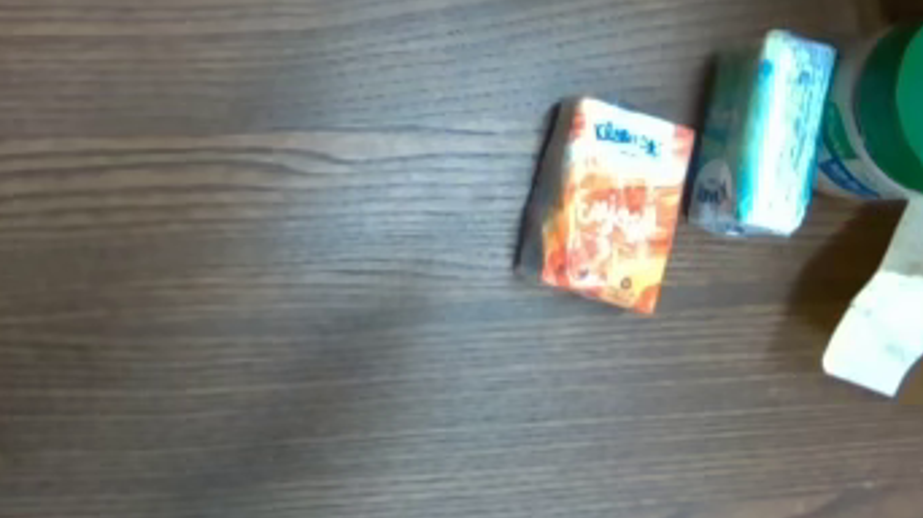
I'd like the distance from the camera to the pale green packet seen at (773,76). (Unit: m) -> 0.324 m
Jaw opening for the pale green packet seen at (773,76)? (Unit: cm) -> 4.5 cm
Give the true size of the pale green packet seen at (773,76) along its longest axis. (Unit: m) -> 0.077 m
